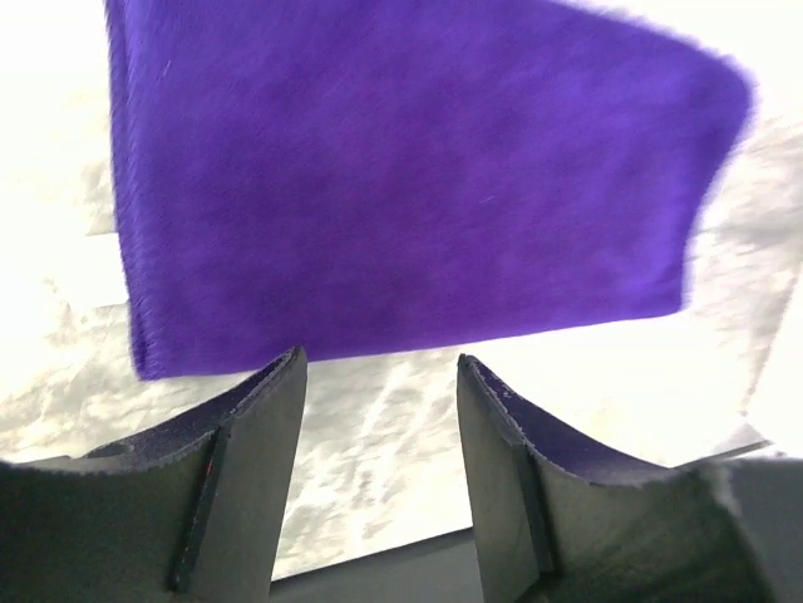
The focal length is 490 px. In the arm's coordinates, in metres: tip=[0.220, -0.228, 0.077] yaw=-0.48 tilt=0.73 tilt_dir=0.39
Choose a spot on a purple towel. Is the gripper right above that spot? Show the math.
Purple towel: pixel (353, 176)
Spot straight below the gripper: (310, 302)
Gap right in the image ≈ 0.019 m
Gap up in the image ≈ 0.050 m
Image right, in the arm's axes = (cos(yaw), sin(yaw)) = (cos(-0.48), sin(-0.48)) = (0.887, -0.462)
Image up, in the arm's axes = (-sin(yaw), cos(yaw)) = (0.462, 0.887)
Move = gap right × image right + gap up × image up = 0.019 × (0.887, -0.462) + 0.050 × (0.462, 0.887) = (0.040, 0.036) m
Target = tip + move = (0.220, -0.228) + (0.040, 0.036) = (0.260, -0.192) m
Length of the move = √(0.040² + 0.036²) = 0.054 m
Lined up (within 0.02 m)? 0.054 ≥ 0.02, so no
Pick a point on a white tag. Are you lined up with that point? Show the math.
White tag: pixel (93, 283)
Spot straight below the gripper: (310, 302)
Gap right in the image ≈ -0.075 m
Gap up in the image ≈ 0.016 m
Image right, in the arm's axes = (cos(yaw), sin(yaw)) = (cos(-0.48), sin(-0.48)) = (0.887, -0.462)
Image up, in the arm's axes = (-sin(yaw), cos(yaw)) = (0.462, 0.887)
Move = gap right × image right + gap up × image up = -0.075 × (0.887, -0.462) + 0.016 × (0.462, 0.887) = (-0.059, 0.049) m
Target = tip + move = (0.220, -0.228) + (-0.059, 0.049) = (0.161, -0.179) m
Length of the move = √((-0.059)² + 0.049²) = 0.077 m
Lined up (within 0.02 m)? 0.077 ≥ 0.02, so no
